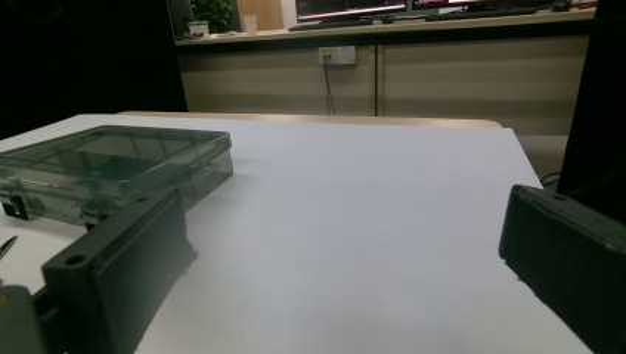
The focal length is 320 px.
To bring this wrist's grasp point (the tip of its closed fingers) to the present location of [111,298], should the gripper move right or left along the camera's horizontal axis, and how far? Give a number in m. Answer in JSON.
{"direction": "left", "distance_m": 0.046}

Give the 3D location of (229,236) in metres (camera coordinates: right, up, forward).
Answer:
(-0.066, -0.048, 0.255)

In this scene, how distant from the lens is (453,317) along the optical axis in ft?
0.569

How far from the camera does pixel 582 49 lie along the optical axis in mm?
1273

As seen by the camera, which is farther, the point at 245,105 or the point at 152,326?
the point at 245,105

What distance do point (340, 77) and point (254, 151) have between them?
127.1cm

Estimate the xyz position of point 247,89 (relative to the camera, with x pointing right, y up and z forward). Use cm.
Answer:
(-34.9, 46.8, 171.8)

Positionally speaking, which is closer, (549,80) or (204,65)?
(549,80)

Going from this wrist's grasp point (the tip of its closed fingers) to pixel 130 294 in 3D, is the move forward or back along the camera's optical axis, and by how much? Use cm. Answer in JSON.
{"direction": "back", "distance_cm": 4.7}

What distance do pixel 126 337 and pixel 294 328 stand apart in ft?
0.417

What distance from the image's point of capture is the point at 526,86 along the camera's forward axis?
139.0 centimetres

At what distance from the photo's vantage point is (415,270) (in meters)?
0.206

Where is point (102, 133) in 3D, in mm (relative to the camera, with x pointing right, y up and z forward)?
(-258, 53, 392)

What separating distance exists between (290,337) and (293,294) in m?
0.029

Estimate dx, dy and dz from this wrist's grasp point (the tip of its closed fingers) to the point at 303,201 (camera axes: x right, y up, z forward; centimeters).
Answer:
(-1.7, -1.6, 17.9)

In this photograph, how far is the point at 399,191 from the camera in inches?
11.57

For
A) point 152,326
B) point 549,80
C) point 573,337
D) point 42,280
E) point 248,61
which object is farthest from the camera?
point 248,61

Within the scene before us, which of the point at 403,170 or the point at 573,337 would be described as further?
the point at 403,170

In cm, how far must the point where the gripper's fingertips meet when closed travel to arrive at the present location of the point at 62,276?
7.8

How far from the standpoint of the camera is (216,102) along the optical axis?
5.900 ft

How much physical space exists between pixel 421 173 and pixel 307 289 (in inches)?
7.02

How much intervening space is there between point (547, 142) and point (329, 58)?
1.087 m

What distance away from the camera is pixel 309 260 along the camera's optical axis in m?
0.223

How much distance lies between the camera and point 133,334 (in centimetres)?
6.6

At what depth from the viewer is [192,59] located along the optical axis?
1.710 meters

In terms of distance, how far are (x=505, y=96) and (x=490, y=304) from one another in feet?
5.033

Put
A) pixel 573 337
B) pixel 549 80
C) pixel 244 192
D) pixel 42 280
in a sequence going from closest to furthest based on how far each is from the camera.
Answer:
pixel 573 337
pixel 42 280
pixel 244 192
pixel 549 80
